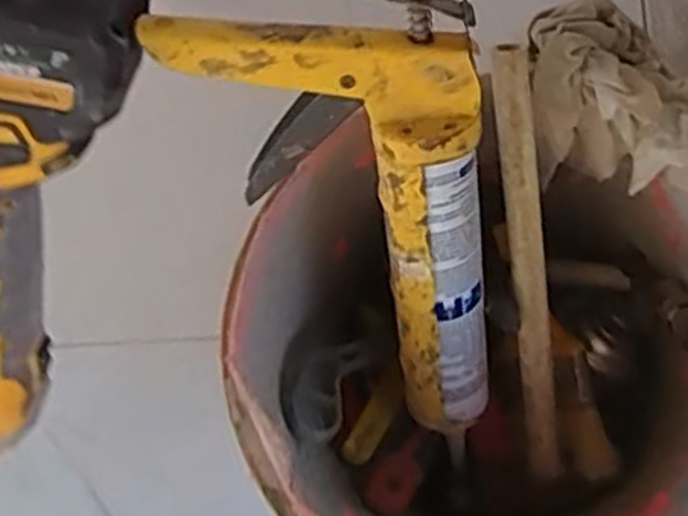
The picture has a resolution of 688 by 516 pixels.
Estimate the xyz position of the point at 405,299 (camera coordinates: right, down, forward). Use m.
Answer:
(0.035, 0.022, 0.477)

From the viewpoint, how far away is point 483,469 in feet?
1.961

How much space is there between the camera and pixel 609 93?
0.425 metres

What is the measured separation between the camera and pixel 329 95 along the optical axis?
39.6cm

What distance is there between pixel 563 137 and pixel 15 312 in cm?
31.7

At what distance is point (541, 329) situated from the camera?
0.516 metres

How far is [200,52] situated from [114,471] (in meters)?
0.486

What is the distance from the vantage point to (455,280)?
464 millimetres

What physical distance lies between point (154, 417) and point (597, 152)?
479 mm

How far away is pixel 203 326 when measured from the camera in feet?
2.606

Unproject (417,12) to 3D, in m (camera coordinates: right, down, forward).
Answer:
(0.033, -0.110, 0.374)

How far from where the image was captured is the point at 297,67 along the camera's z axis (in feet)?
1.266

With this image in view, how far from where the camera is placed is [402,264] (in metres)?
0.459

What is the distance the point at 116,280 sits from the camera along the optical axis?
2.591ft

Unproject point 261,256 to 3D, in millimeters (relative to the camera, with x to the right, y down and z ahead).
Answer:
(-42, -2, 474)

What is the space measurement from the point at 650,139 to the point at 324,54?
0.185 metres
